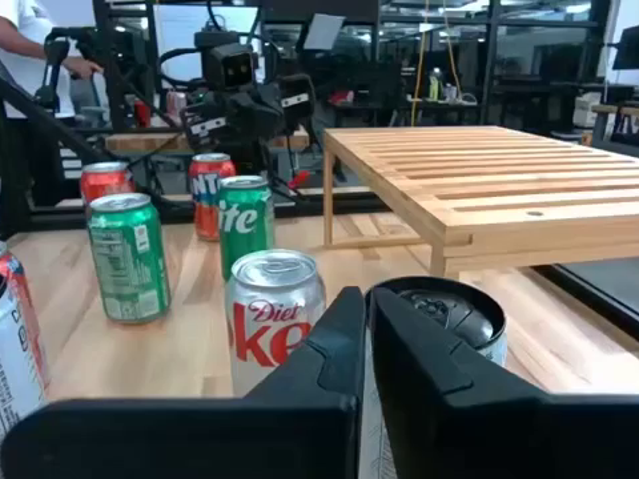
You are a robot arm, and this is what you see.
Input: Would the green can at pixel (125, 232) have to move leftward in the picture to reach its centre?
Output: No
Input: If a push sent the silver-topped can at pixel (276, 286) sliding toward the green can at pixel (125, 232), which direction would it head from the camera's viewpoint, right or left?
Output: Left
Input: Would the silver-topped can at pixel (276, 286) need a longer hook than the green can at pixel (125, 232) to pull it in to the camera?
Output: No
